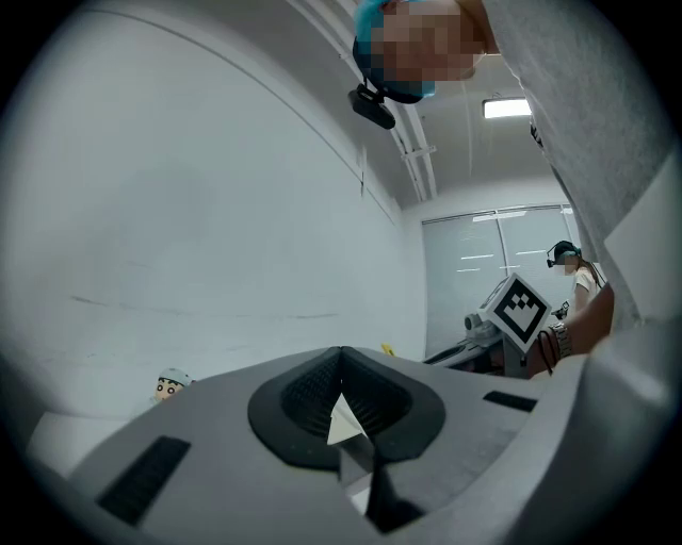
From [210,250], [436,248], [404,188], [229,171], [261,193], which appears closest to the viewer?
[210,250]

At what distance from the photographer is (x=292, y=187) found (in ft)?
2.213

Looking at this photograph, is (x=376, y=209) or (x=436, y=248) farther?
(x=436, y=248)

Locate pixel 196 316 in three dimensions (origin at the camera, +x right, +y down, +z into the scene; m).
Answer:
(-0.402, 0.129, 0.355)

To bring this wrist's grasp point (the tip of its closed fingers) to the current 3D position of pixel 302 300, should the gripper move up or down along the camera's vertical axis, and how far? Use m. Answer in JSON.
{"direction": "down", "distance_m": 0.076}

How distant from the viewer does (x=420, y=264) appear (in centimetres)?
202.1

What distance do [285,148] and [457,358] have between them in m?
0.932

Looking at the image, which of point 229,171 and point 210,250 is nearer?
point 210,250

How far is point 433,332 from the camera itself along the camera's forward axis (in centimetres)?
178.1

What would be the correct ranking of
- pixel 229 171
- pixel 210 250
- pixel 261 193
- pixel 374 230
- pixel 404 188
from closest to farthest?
pixel 210 250 → pixel 229 171 → pixel 261 193 → pixel 374 230 → pixel 404 188

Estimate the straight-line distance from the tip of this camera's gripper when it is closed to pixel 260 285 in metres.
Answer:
0.511

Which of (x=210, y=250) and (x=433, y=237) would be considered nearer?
(x=210, y=250)

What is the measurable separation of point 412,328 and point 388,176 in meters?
2.102

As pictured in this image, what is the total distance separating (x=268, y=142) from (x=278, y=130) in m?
0.122

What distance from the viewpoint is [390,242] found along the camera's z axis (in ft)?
5.559

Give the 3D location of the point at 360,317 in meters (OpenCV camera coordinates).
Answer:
(0.143, 0.319, 1.063)

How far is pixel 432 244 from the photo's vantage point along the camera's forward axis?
2.026 meters

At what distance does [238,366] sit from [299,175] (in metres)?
0.851

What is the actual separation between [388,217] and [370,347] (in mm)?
1372

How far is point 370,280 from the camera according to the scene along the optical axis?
1222mm

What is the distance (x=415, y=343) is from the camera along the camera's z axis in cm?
182.5

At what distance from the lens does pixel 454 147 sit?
1.841 metres

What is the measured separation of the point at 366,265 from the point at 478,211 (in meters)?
1.920

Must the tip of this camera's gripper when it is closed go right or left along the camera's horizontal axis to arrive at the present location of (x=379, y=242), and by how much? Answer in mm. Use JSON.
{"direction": "right", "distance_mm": 365}

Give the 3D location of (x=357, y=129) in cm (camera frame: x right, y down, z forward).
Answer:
(19.8, -157.6, 143.5)

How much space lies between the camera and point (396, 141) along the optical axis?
130.3cm

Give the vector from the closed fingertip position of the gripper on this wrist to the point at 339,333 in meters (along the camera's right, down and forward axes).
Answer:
(-0.010, 0.300, 0.757)
